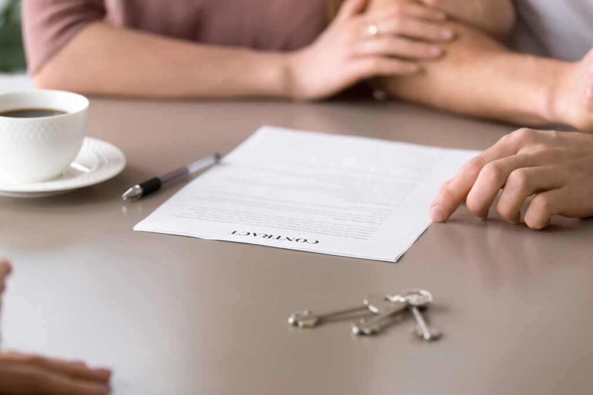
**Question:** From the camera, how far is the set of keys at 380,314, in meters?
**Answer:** 0.644 m

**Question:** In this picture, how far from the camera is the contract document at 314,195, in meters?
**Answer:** 0.821 m

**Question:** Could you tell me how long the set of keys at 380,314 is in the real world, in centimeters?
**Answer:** 9.6 cm

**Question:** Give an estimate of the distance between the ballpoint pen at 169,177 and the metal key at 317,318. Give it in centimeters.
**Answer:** 25.4 cm

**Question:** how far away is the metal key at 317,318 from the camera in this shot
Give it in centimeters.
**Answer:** 64.3 cm

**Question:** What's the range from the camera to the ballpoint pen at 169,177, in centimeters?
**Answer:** 84.2 cm

